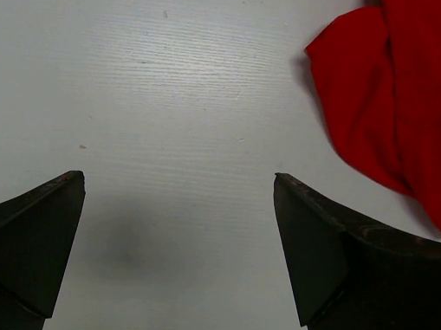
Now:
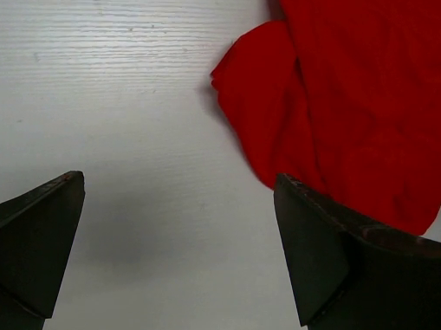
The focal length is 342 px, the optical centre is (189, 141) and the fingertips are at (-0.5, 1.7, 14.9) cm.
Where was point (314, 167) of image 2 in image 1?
[393, 143]
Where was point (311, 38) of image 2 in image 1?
[405, 22]
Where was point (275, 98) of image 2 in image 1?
[363, 72]
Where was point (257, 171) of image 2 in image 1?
[336, 145]
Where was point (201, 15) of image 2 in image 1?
out of view
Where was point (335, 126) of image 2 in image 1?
[419, 103]
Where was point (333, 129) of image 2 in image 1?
[416, 105]
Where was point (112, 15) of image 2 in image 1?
out of view
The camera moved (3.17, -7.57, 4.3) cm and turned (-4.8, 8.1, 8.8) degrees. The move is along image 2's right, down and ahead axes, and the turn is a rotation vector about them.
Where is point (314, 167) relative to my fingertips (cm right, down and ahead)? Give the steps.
In image 1: (393, 143)
Lens distortion: small
Corrected for the turn = (393, 143) rotated by (4.8, -8.1, -8.8) degrees = (329, 89)
Disparity in y = 89 − 167 = -78 px
Pixels from centre = 89 − 141 = -52 px
Depth = (focal length × move down − pixels from centre × move ahead) / disparity = (342 × (-7.57) − (-52) × 4.3) / (-78) = (-2588.94 − (-223.6)) / (-78) = -2365.34 / (-78) = 30.3 cm
Right of the camera ≈ 11.3 cm
Down from the camera ≈ 2.3 cm
From the fingertips = (right, down, depth) − fingertips = (11.3, 2.3, 30.3) − (-0.5, 1.7, 14.9) = (11.8, 0.6, 15.4) cm
If I closed now, would that point be between the fingertips? no
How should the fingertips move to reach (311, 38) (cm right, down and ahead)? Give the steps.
In image 1: (405, 22)
Lens distortion: small
Corrected for the turn = (405, 22) rotated by (4.8, -8.1, -8.8) degrees = (327, -29)
Disparity in y = -29 − 38 = -67 px
Pixels from centre = -29 − 141 = -170 px
Depth = (focal length × move down − pixels from centre × move ahead) / disparity = (342 × (-7.57) − (-170) × 4.3) / (-67) = (-2588.94 − (-731)) / (-67) = -1857.94 / (-67) = 27.7 cm
Right of the camera ≈ 10.0 cm
Down from the camera ≈ -8.5 cm
From the fingertips = (right, down, depth) − fingertips = (10.0, -8.5, 27.7) − (-0.5, 1.7, 14.9) = (10.5, -10.2, 12.8) cm
If I closed now, would that point be between the fingertips? no
